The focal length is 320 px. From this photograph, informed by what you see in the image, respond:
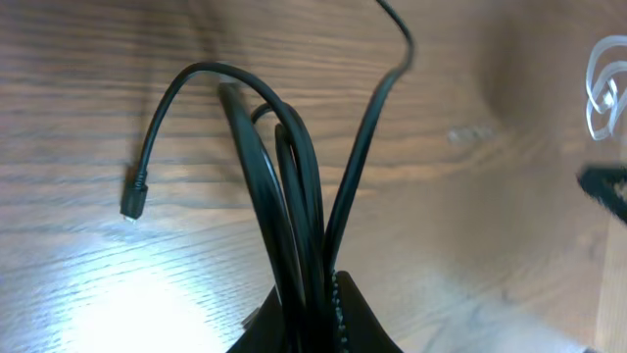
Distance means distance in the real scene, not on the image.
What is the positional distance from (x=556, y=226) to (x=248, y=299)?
52.6 centimetres

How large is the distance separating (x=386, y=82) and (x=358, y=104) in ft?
0.118

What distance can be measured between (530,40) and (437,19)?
182 mm

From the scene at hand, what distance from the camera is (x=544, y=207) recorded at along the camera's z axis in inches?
18.88

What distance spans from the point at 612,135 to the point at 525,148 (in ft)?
1.062

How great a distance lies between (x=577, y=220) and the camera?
0.558 meters

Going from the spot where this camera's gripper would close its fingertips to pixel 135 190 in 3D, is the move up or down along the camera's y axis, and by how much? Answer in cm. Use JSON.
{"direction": "up", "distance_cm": 2.6}

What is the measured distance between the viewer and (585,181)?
0.259 metres

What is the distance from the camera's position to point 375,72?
0.271 meters

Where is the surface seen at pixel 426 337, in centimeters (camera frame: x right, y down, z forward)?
(12.8, 18.6, 36.5)

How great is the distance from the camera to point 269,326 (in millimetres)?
63

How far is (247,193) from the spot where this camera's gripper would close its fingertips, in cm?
14.0

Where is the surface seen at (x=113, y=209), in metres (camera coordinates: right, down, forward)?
(-0.117, 0.019, 0.182)

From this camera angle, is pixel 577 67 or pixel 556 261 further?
pixel 556 261

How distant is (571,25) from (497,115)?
0.705ft

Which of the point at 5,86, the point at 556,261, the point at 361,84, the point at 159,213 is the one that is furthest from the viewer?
the point at 556,261

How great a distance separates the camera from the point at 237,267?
22.9 centimetres

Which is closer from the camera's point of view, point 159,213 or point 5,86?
point 5,86

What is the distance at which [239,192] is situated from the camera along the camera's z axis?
22.1 centimetres

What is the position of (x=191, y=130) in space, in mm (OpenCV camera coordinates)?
(-78, -29, 199)

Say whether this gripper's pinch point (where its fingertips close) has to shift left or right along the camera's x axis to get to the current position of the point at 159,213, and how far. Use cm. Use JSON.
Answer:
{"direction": "left", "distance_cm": 9.6}

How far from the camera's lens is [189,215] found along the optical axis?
0.674ft

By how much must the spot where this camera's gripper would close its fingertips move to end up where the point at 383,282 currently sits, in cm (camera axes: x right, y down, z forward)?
(6.8, 7.0, 21.7)

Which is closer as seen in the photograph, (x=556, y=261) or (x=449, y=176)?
(x=449, y=176)

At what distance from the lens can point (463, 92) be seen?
33.8cm

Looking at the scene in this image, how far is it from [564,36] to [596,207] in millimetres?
353

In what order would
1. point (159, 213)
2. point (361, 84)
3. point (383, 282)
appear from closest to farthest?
1. point (159, 213)
2. point (361, 84)
3. point (383, 282)
